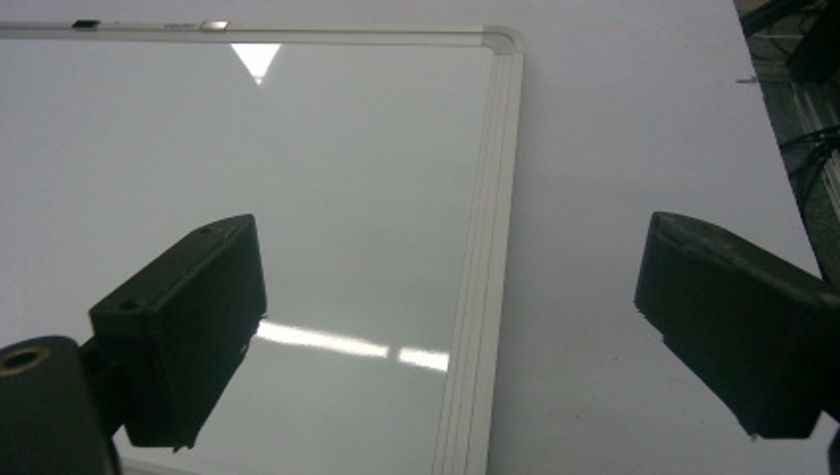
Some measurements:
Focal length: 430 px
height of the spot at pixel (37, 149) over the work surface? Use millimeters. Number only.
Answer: 0
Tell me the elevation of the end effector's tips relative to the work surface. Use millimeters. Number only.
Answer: 66
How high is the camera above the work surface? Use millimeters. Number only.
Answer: 165
